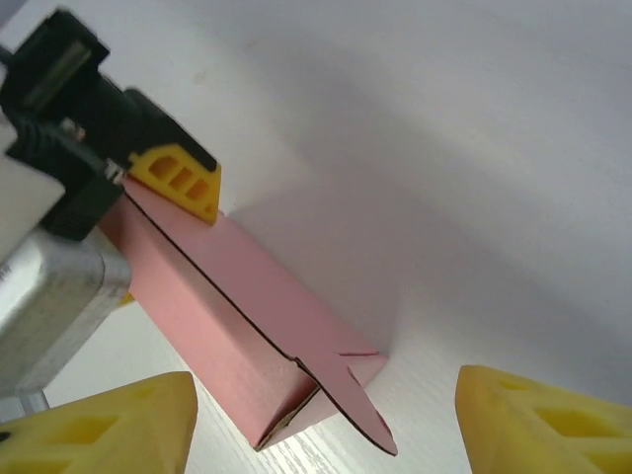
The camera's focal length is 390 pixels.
How far does point column 302, row 405 sit from point column 392, row 273 (millimeters)? No need to be exact.

roughly 121mm

Estimate how far from the lens point column 434, row 105 is. Use millimeters. No need to be exact.

Roughly 252mm.

How much distance lies between point column 245, row 377 and point column 229, row 195, point to point (millimeters)? No need to be exact.

roughly 184mm

Do you think point column 392, row 273 or point column 229, row 195 is closer to the camera?

Point column 392, row 273 sits closer.

Point column 302, row 405 — depth (millimeters)? No need to be exact.

123mm from the camera.

From the camera, how far is point column 245, row 377 (millimeters)? No need to be exact.

Maybe 127mm.

how far apart point column 208, row 178 and point column 261, row 175
Use millimeters. No need to be exact.

Somewhere around 98mm.

